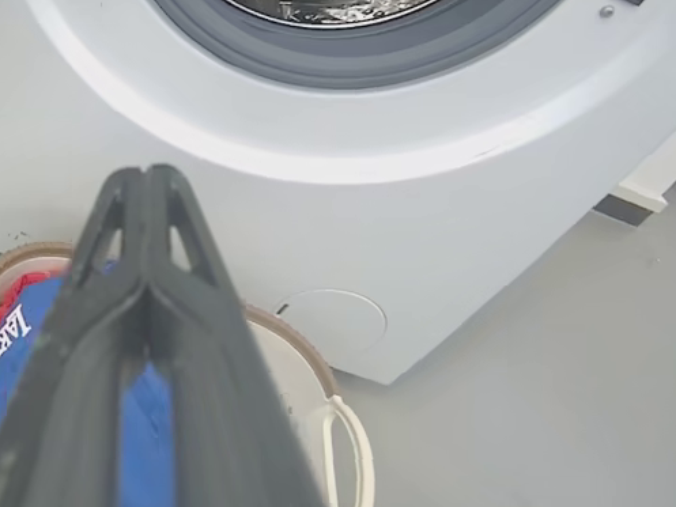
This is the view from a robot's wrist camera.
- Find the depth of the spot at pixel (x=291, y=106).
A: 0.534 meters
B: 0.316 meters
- A: 0.534 meters
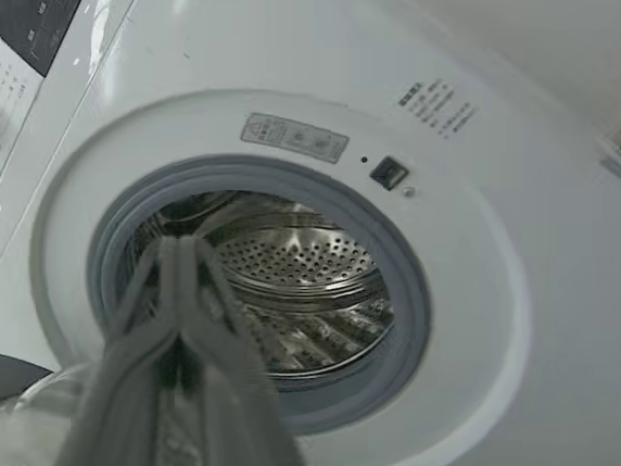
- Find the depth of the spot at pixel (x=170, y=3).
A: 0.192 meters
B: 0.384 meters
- B: 0.384 meters
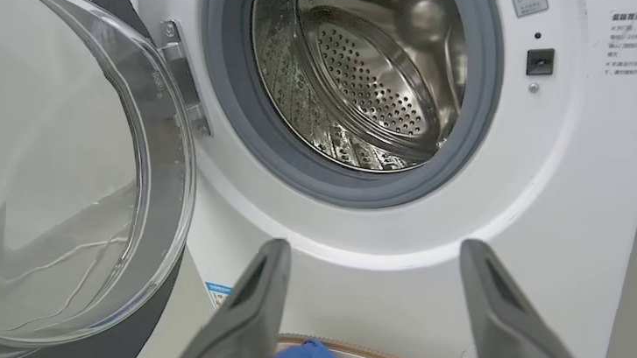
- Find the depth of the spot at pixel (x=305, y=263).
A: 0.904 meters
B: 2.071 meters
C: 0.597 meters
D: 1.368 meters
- C: 0.597 meters
